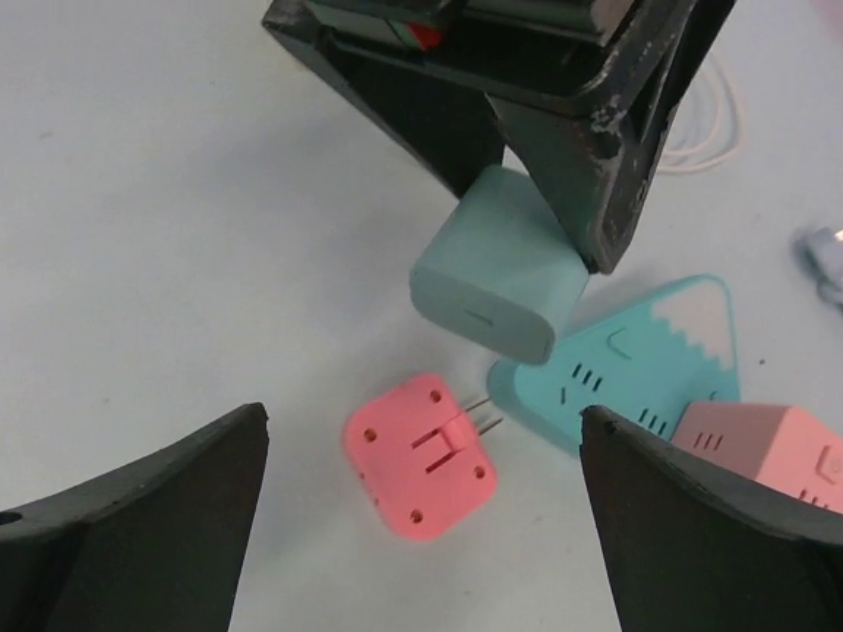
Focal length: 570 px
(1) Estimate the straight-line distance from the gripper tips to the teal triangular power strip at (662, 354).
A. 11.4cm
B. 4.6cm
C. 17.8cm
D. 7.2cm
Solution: C
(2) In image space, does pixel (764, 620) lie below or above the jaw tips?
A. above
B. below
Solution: B
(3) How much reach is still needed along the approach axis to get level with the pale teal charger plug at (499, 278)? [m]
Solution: 0.022m.
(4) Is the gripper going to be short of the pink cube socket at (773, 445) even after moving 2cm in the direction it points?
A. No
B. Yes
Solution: B
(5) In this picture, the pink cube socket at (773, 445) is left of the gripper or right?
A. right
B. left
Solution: A
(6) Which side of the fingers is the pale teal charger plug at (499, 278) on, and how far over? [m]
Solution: Right by 0.019m.
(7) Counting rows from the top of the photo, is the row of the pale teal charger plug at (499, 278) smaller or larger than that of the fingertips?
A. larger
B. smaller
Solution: B
